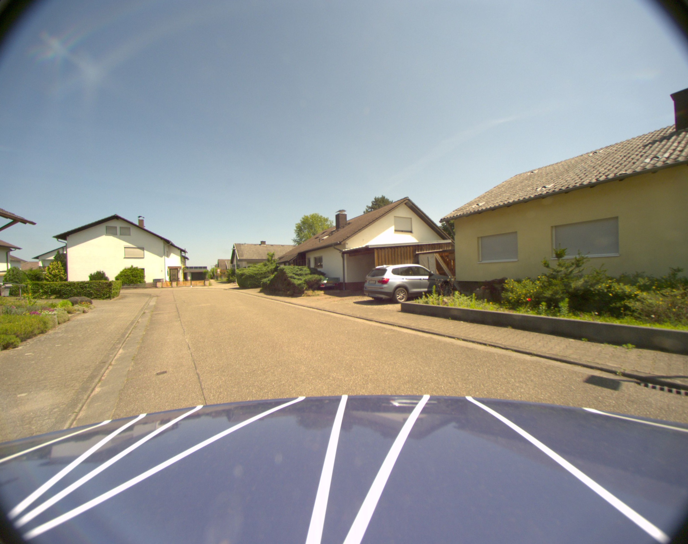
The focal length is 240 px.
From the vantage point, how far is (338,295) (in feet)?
50.6

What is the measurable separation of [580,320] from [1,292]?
2070cm

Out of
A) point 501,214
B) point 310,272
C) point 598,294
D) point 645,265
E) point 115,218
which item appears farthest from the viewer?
point 115,218

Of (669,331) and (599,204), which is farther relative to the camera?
(599,204)

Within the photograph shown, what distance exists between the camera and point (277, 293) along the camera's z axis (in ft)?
58.8

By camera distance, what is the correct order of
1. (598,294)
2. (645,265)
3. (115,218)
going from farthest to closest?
(115,218)
(645,265)
(598,294)

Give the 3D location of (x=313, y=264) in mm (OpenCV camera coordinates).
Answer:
(-2853, -908, 21723)

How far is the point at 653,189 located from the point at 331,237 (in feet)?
56.8

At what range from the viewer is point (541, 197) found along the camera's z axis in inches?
334

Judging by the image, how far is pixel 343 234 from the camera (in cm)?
1839

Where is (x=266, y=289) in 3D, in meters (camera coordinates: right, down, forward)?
(-6.53, 1.25, 19.97)

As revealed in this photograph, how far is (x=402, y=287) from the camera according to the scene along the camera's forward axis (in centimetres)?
1039

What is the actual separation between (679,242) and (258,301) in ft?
54.0

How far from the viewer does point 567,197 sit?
841 cm

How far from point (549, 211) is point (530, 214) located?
1.97 ft

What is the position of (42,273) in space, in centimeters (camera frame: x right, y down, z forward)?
(-3518, -7, 2810)

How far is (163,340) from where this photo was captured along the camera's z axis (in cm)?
647

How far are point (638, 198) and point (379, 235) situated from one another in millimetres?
12352

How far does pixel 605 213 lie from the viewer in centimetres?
760

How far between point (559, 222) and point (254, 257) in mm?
39722

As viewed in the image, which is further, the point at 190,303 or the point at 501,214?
the point at 190,303

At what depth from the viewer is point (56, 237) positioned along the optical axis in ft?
91.5

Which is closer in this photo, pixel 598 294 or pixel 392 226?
pixel 598 294
